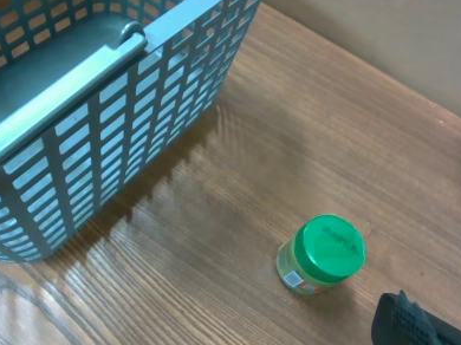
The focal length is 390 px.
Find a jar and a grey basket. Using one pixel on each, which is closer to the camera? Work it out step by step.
Jar: at (322, 255), depth ≈ 37.5 cm
Grey basket: at (7, 80), depth ≈ 51.0 cm
Comparison: 37.5 < 51.0
Answer: jar
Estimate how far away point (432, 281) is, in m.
0.467
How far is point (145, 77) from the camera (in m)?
0.274
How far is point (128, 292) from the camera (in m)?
0.417
